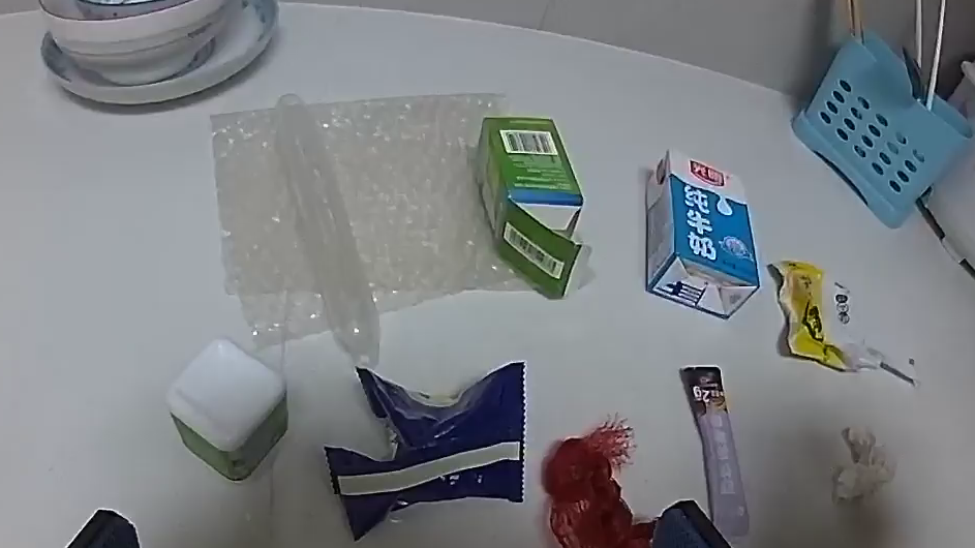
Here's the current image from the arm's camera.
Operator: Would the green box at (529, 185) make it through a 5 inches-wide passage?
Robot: yes
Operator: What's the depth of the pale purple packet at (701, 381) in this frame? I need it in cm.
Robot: ~35.4 centimeters
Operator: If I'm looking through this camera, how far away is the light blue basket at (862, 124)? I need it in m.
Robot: ~0.463 meters
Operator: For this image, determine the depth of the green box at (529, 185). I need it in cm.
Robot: ~34.7 centimeters
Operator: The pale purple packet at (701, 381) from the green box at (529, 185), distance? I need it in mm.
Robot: ~156 millimeters
